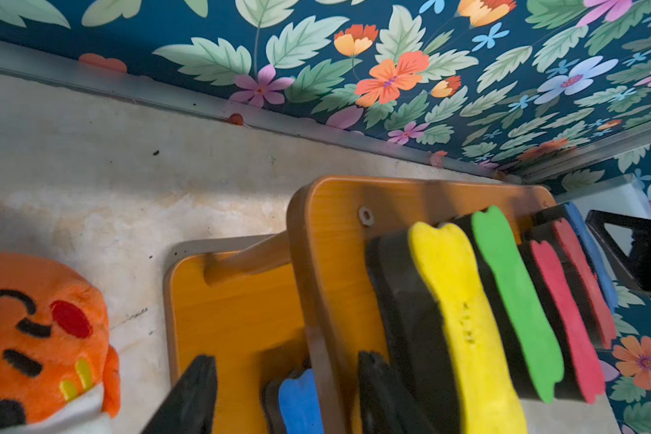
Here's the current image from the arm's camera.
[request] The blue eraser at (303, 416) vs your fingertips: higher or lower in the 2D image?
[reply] lower
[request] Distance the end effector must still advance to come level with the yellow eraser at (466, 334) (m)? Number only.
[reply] 0.009
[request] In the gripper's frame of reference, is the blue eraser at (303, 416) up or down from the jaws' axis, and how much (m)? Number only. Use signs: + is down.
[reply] 0.138
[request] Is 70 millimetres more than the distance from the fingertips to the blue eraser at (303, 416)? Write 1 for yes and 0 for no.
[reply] 0
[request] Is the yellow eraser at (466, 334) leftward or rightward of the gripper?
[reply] right
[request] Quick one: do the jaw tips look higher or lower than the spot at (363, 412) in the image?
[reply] higher
